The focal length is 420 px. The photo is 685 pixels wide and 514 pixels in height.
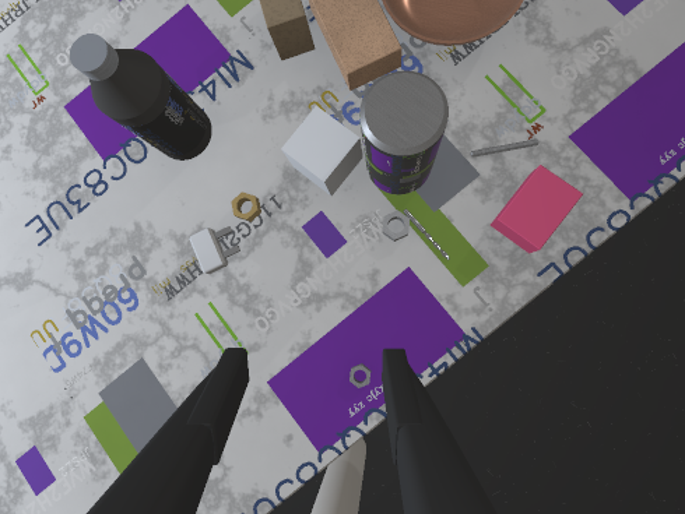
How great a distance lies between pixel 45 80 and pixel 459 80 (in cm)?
46.7

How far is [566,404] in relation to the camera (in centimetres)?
114.9

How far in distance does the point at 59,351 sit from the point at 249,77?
358mm

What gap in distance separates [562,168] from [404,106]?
0.659ft

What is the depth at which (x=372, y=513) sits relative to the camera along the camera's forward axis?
46.14 inches

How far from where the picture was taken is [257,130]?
0.446 metres

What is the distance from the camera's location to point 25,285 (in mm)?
455

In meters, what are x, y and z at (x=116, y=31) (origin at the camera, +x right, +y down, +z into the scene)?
(-0.259, -0.259, 0.477)

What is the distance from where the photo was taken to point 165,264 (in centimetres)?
44.1

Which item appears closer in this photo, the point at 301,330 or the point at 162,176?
the point at 301,330

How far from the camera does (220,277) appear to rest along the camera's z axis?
1.421ft

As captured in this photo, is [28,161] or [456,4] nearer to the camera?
[456,4]

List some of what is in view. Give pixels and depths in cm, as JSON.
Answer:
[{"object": "nut", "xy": [352, 377], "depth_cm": 39.8}, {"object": "cube", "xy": [323, 150], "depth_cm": 38.1}, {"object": "box", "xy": [536, 210], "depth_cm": 37.7}, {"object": "can", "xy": [401, 130], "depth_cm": 30.4}, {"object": "charger", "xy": [211, 249], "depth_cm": 42.2}]

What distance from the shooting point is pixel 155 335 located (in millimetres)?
434

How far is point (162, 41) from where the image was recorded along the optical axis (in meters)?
0.470

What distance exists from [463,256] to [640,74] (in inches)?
9.91

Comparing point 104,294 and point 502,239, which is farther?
point 104,294

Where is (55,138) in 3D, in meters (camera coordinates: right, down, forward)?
(-0.325, -0.133, 0.471)
